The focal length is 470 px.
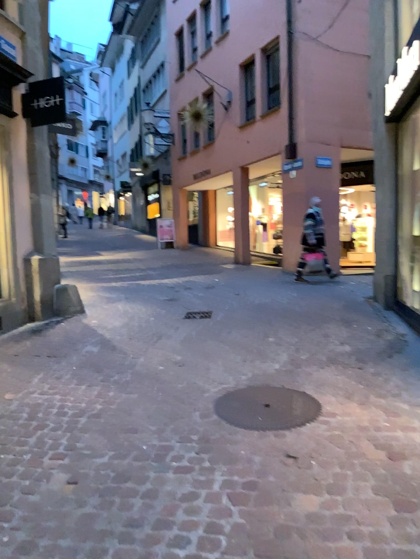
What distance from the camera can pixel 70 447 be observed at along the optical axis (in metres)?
2.66

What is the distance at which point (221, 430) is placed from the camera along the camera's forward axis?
2789 millimetres

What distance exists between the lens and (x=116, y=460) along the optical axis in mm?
2494

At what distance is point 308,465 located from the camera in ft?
7.68

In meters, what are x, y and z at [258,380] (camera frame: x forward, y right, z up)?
(3.59, 0.38, -0.82)

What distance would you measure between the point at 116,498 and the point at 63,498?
0.83 ft

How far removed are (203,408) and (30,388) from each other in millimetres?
1425

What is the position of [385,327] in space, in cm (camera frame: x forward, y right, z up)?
(493, 186, -57)

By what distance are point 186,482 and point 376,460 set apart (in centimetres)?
95

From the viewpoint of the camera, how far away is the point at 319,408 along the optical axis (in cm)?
300

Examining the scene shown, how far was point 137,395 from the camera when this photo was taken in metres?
3.39

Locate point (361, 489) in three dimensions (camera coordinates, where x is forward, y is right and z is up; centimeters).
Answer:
(210, 69, -98)

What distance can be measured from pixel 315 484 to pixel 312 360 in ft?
6.11

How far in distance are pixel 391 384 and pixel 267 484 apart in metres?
1.56

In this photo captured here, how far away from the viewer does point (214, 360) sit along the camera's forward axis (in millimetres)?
4094

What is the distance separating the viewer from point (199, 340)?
15.2 feet

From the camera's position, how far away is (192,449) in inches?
101
